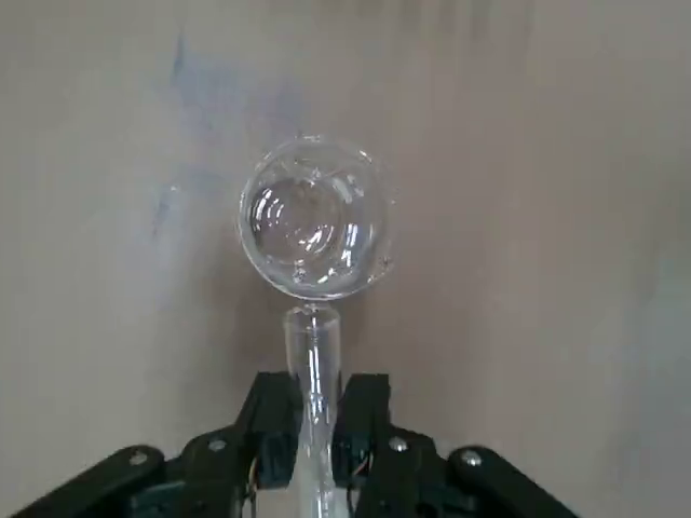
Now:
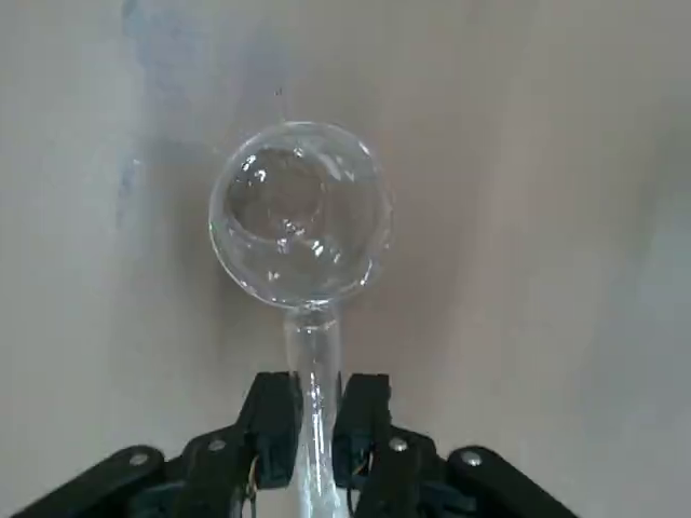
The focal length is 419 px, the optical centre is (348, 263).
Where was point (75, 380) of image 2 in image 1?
[101, 393]
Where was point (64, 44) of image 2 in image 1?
[124, 93]
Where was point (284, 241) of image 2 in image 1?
[301, 261]
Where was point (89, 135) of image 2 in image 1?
[136, 165]
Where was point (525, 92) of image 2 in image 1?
[518, 132]
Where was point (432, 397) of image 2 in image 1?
[448, 425]
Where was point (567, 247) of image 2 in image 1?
[571, 275]
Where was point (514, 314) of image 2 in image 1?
[525, 340]
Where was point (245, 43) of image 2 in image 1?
[272, 91]
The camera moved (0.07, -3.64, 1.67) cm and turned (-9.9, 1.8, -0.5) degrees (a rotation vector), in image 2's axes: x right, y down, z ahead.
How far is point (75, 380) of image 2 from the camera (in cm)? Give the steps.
In image 1: (101, 393)
Lens distortion: small
Corrected for the turn = (101, 393) rotated by (9.9, -1.8, 0.5) degrees = (92, 316)
Disparity in y = 316 - 380 = -64 px
Pixels from centre = 316 - 263 = 53 px
Depth = (focal length * move down - pixels from centre * move ahead) / disparity = (419 * (-3.64) - 53 * 1.67) / (-64) = (-1525.16 - 88.51) / (-64) = -1613.67 / (-64) = 25.2 cm
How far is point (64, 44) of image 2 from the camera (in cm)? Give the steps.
In image 1: (124, 93)
Lens distortion: small
Corrected for the turn = (124, 93) rotated by (9.9, -1.8, 0.5) degrees = (87, -5)
Disparity in y = -5 - 44 = -49 px
Pixels from centre = -5 - 263 = -268 px
Depth = (focal length * move down - pixels from centre * move ahead) / disparity = (419 * (-3.64) - (-268) * 1.67) / (-49) = (-1525.16 - (-447.56)) / (-49) = -1077.6 / (-49) = 22.0 cm
